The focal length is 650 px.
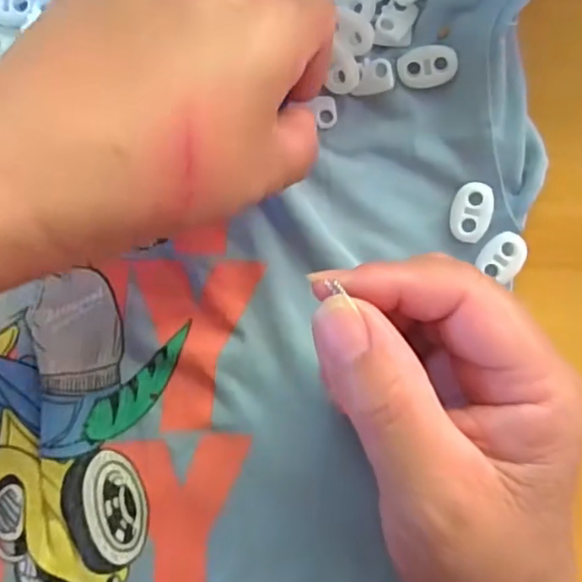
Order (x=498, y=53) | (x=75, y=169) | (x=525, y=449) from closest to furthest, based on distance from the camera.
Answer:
(x=75, y=169) < (x=525, y=449) < (x=498, y=53)

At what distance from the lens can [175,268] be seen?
9.40 inches

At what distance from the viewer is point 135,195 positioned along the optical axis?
153 millimetres

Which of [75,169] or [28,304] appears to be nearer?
[75,169]

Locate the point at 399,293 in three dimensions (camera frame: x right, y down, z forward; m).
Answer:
(0.029, 0.001, 0.170)

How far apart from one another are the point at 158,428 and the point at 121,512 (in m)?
0.031

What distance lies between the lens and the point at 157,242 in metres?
0.238

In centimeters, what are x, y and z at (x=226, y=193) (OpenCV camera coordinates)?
(-1.7, -2.6, 17.1)

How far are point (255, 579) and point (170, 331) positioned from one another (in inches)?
3.67

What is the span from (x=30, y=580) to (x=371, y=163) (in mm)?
190

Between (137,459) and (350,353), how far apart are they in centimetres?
11.0

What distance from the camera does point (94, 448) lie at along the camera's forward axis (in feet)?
0.787

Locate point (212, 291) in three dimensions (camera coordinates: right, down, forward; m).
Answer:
(-0.028, 0.000, 0.238)

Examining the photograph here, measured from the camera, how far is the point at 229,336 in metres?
0.238

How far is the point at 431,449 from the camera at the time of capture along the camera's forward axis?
16.3cm

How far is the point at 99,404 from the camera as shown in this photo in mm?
241

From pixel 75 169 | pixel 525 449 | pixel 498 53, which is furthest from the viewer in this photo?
pixel 498 53

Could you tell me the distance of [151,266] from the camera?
239mm

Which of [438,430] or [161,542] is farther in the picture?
[161,542]

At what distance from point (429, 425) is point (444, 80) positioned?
0.440 ft

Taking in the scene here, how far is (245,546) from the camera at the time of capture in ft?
0.786

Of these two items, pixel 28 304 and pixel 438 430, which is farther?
pixel 28 304

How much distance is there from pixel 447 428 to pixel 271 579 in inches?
4.37
